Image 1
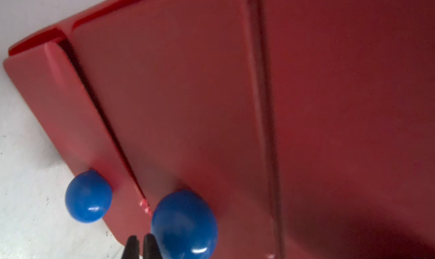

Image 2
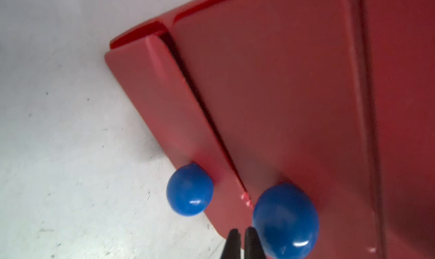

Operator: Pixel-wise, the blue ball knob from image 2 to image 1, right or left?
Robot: left
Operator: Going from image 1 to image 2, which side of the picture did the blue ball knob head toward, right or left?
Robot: right
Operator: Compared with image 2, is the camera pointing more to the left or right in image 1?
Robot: right
